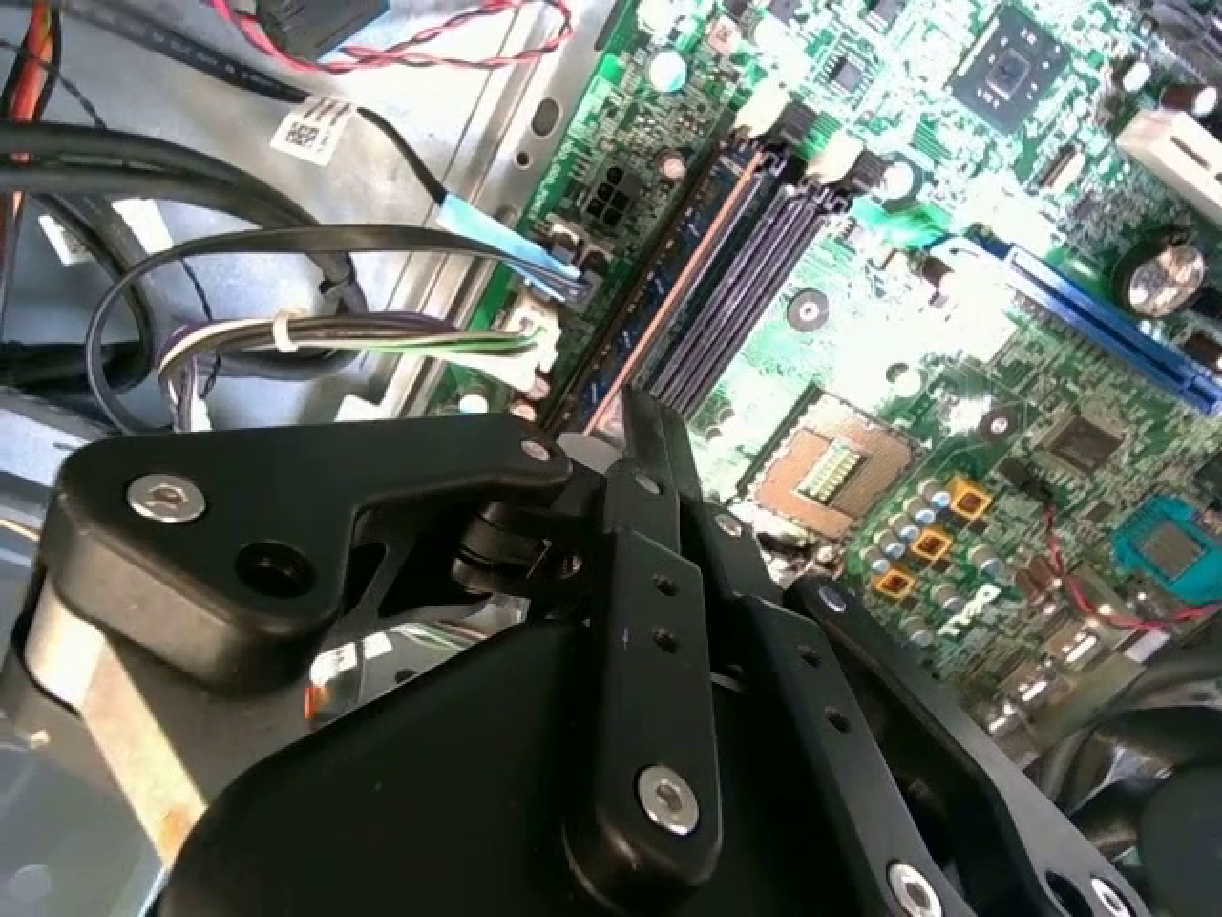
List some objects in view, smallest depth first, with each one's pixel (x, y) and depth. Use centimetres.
- black cable: [39, 140], 13.1 cm
- red wire: [39, 44], 16.0 cm
- black cable: [111, 243], 16.4 cm
- black plastic connector: [797, 121], 16.6 cm
- black cable: [50, 371], 18.1 cm
- green motherboard: [980, 396], 22.6 cm
- black cable: [1054, 765], 23.0 cm
- black plastic connector: [1016, 472], 23.8 cm

